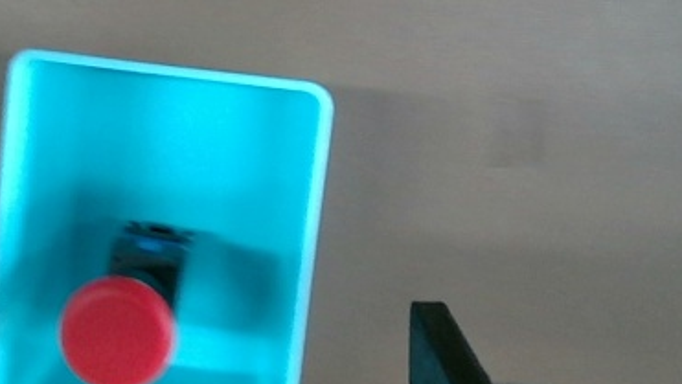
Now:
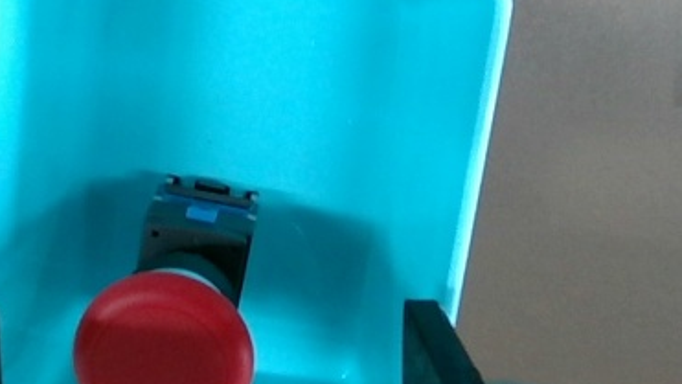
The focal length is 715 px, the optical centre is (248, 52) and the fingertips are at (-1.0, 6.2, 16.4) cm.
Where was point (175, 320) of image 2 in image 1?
[124, 308]
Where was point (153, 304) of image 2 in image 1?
[109, 297]
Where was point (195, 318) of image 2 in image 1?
[137, 307]
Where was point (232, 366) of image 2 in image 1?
[160, 337]
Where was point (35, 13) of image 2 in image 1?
[39, 113]
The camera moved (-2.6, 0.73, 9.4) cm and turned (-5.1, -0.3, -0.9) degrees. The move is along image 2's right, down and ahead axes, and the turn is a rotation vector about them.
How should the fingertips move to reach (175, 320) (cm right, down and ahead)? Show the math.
Same point in image 1: (124, 308)
Lens distortion: small
With the camera's turn undone = (124, 308) rotated by (5.1, 0.3, 0.9) degrees = (128, 236)
Shift in y = 236 - 320 = -84 px
Pixels from centre = 236 - 52 = 184 px
Depth = (focal length * move down - pixels from centre * move ahead) / shift = (715 * 0.73 - 184 * 9.4) / (-84) = (521.95 - 1729.6) / (-84) = -1207.65 / (-84) = 14.4 cm
Right of the camera = (x - centre x) * depth / focal length = (175 - 248) * 14.4 / 715 = -1.5 cm
Down from the camera = (y - centre y) * depth / focal length = (320 - 52) * 14.4 / 715 = 5.4 cm
Offset = (right, down, depth) - fingertips = (-1.5, 5.4, 14.4) - (-1.0, 6.2, 16.4) = (-0.5, -0.8, -2.0) cm
If I closed now, would that point be between the fingertips? yes
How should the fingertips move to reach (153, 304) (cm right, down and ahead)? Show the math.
Same point in image 1: (109, 297)
Lens distortion: small
With the camera's turn undone = (109, 297) rotated by (5.1, 0.3, 0.9) degrees = (113, 226)
Shift in y = 226 - 304 = -78 px
Pixels from centre = 226 - 52 = 174 px
Depth = (focal length * move down - pixels from centre * move ahead) / shift = (715 * 0.73 - 174 * 9.4) / (-78) = (521.95 - 1635.6) / (-78) = -1113.65 / (-78) = 14.3 cm
Right of the camera = (x - centre x) * depth / focal length = (153 - 248) * 14.3 / 715 = -1.9 cm
Down from the camera = (y - centre y) * depth / focal length = (304 - 52) * 14.3 / 715 = 5.0 cm
Offset = (right, down, depth) - fingertips = (-1.9, 5.0, 14.3) - (-1.0, 6.2, 16.4) = (-0.9, -1.2, -2.1) cm
If I closed now, would that point be between the fingertips? maybe
